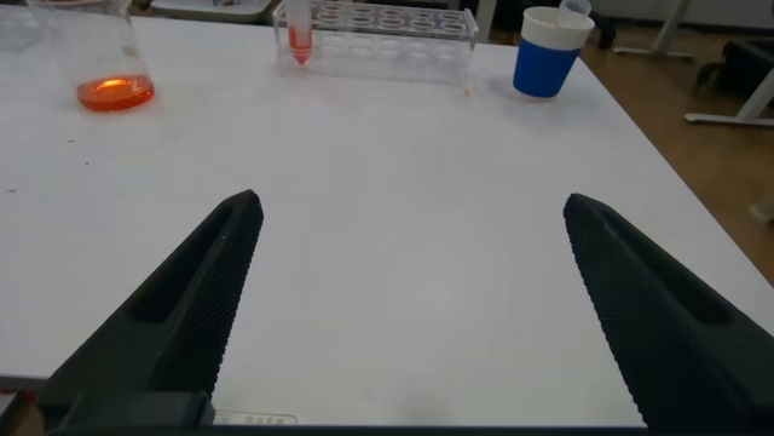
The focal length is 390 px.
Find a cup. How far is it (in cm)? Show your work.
Pixel: (552, 42)
Endpoints: (537, 96), (557, 24)
Size in pixels = √((557 - 537)² + (96 - 24)²) = 75 px
Real size ≈ 8.4 cm
Depth = focal length × real size / size in pixels = 390 × 8.4 / 75 = 43.7 cm
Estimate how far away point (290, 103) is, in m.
0.450
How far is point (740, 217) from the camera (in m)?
1.498
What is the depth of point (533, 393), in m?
0.228
